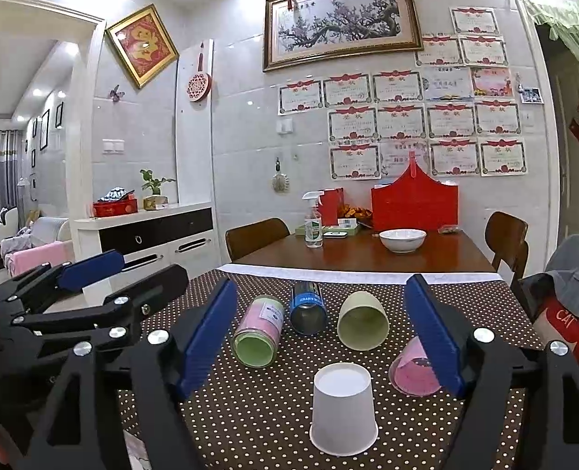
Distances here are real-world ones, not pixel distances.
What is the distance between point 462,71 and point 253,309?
1.508 metres

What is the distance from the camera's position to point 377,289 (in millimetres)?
634

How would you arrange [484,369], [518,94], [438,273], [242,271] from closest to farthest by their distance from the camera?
[484,369], [438,273], [242,271], [518,94]

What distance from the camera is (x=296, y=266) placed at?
0.874 meters

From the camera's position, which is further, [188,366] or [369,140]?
[369,140]

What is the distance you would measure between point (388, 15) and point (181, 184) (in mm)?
1762

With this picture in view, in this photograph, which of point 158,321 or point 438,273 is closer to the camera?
point 158,321

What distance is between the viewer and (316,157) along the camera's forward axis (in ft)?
5.057

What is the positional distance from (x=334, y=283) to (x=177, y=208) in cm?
120.9

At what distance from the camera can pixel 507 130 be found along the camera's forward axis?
3.525ft

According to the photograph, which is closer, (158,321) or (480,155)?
(158,321)

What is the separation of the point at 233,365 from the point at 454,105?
1482mm

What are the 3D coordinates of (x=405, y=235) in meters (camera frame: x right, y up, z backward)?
(0.415, -0.009, -0.968)

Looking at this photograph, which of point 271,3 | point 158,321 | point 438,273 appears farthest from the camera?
point 271,3

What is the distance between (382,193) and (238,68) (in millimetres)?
1249

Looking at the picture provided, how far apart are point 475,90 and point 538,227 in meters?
0.826

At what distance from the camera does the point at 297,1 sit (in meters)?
1.353

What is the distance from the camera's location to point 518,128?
1.044 meters

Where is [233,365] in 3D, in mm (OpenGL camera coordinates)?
(-89, -201, -402)

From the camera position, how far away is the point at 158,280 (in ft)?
0.445

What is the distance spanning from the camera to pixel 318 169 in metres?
1.552

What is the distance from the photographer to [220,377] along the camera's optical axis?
0.371 meters

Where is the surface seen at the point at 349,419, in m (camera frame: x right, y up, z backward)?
(0.049, -0.169, -0.214)
